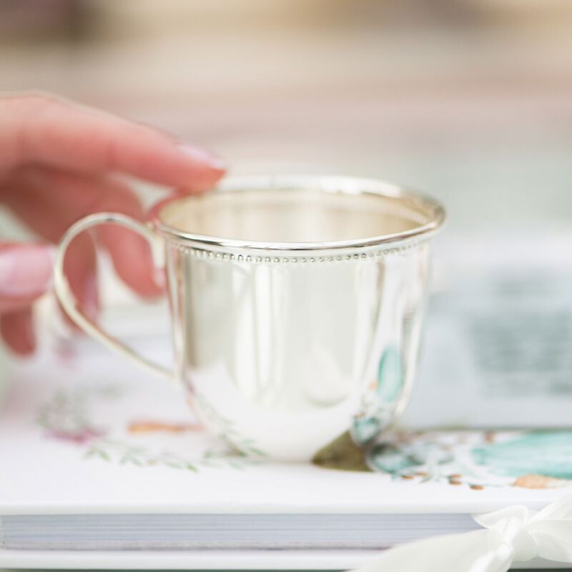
Prompt: 0.06 metres of clearance, enough for the silver cup at [289, 304]? Yes or no?
Response: no

Prompt: Tell me how wide the cup handle is. Measure in m. Reply in plain English.
Response: roughly 0.026 metres

